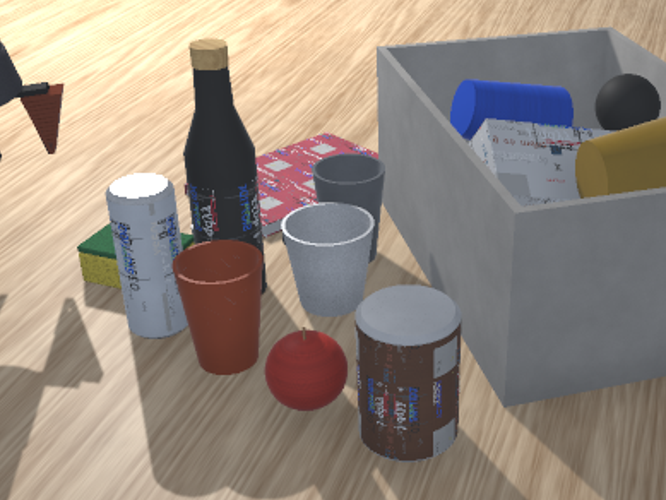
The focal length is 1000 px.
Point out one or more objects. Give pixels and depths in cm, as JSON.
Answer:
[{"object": "ball", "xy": [627, 103], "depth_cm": 88.3}, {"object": "cup", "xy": [223, 303], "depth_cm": 77.9}]

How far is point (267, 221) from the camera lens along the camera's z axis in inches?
40.27

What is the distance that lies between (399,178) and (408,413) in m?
0.352

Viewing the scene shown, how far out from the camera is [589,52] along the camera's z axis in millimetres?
1052

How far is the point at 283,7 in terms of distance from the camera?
1.744 meters

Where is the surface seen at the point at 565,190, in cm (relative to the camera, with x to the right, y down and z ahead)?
(19.9, -5.1, 84.1)

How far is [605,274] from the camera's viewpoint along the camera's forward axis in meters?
0.726

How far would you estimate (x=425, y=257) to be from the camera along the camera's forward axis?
36.83 inches

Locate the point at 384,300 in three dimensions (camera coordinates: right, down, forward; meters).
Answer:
(0.036, 0.036, 0.704)

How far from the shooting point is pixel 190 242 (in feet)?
3.110

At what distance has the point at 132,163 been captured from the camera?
46.95 inches

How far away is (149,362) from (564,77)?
53.2cm

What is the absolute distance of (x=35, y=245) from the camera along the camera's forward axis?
1.027 metres
